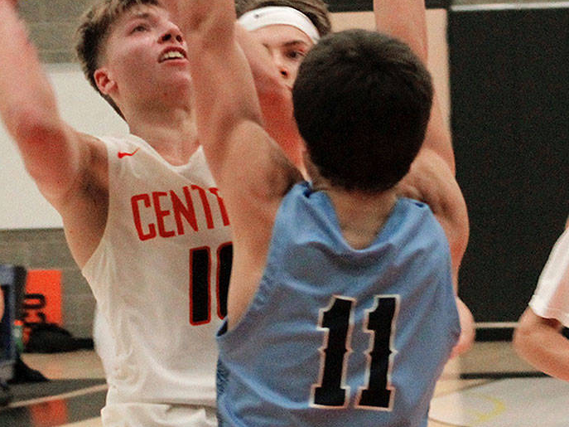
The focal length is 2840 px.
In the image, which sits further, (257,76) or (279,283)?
(257,76)

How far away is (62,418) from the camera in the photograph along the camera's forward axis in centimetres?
1825

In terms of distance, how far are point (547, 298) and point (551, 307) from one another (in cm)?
2

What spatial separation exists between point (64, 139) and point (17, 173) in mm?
21187

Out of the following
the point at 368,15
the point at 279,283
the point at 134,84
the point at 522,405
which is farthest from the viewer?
the point at 368,15

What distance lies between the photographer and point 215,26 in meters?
4.30

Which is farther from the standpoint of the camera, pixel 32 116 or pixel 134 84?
pixel 134 84

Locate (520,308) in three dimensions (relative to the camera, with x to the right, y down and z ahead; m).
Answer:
(1.89, 0.75, 22.73)

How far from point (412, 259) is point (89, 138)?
1558mm

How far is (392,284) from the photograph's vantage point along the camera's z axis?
413 cm

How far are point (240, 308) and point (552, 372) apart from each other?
7.44 ft

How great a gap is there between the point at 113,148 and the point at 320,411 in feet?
5.61

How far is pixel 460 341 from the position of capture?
15.1ft

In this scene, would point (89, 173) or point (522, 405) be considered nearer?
point (89, 173)

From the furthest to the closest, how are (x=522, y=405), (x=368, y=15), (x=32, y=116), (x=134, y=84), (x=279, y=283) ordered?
(x=368, y=15)
(x=522, y=405)
(x=134, y=84)
(x=32, y=116)
(x=279, y=283)

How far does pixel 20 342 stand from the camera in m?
23.6

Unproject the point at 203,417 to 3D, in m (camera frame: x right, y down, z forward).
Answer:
(-0.16, 0.39, 5.47)

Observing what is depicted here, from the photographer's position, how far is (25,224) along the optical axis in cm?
2631

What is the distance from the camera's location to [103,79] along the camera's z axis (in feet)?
19.8

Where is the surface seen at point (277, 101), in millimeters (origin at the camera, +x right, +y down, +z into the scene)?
(-14, -207, 5263)

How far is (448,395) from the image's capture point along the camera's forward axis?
19284 millimetres

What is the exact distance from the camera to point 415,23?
4.77 m

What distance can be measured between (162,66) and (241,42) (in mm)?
819
